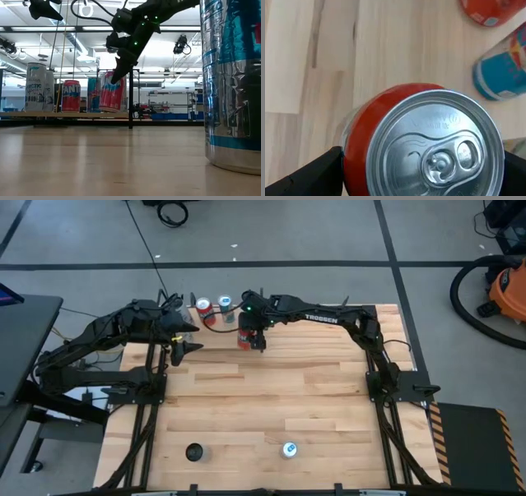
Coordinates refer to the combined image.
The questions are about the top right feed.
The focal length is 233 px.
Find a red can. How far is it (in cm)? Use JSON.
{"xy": [425, 164], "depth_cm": 8.1}
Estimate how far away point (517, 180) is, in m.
0.081
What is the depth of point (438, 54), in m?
0.234
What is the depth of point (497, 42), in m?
0.253
